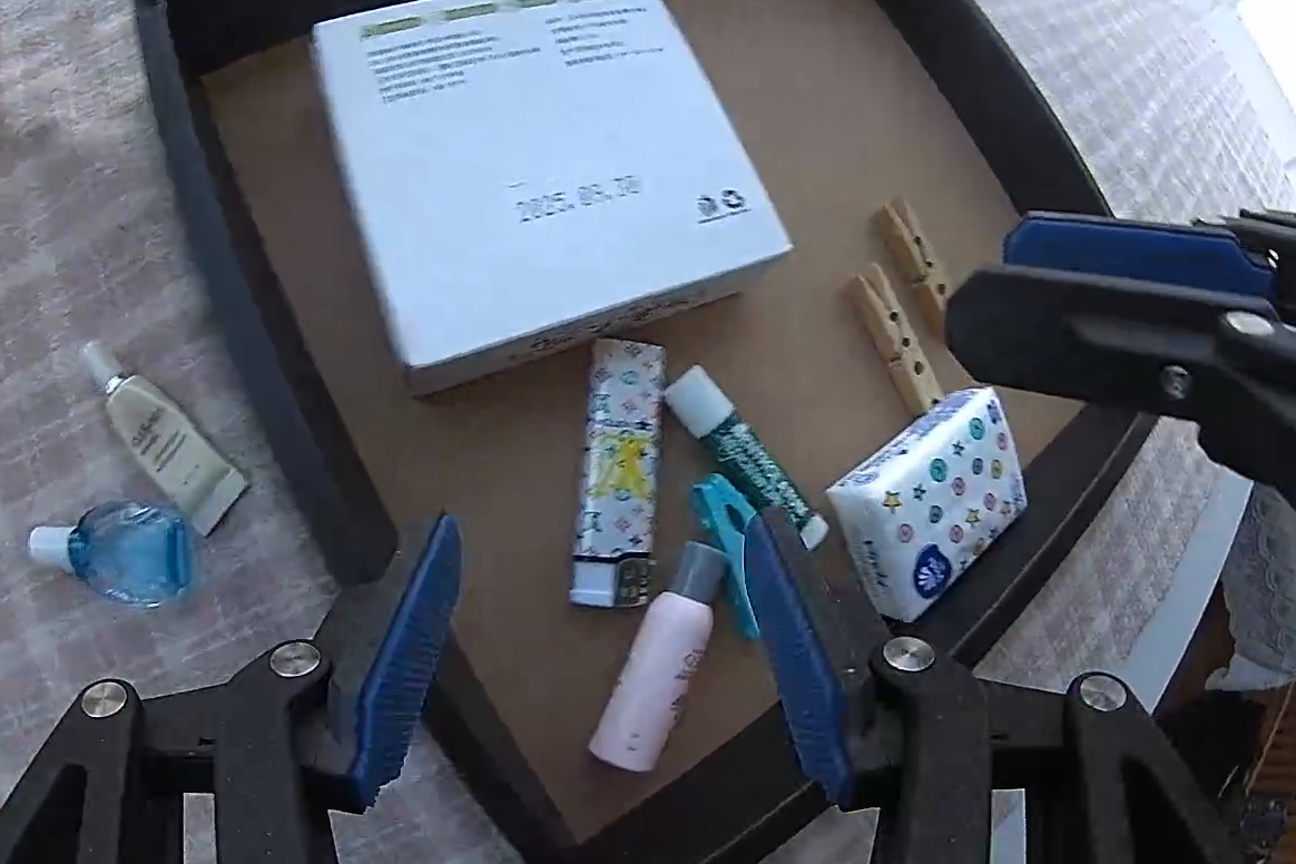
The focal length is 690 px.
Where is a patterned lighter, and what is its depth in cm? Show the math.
Pixel: (618, 470)
Edge pixels: (608, 606), (632, 342)
Apparent size = sqrt((632 - 608)^2 + (606 - 342)^2) = 265 px
True size: about 7.5 cm
Depth = focal length * true size / apparent size = 690 * 7.5 / 265 = 19.5 cm
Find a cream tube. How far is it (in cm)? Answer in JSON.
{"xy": [173, 442], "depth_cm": 15.8}
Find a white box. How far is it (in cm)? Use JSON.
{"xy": [551, 169], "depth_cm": 17.4}
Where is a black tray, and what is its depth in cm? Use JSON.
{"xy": [217, 214], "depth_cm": 14.4}
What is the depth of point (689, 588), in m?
0.18
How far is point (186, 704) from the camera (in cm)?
6.7
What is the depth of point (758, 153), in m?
0.24
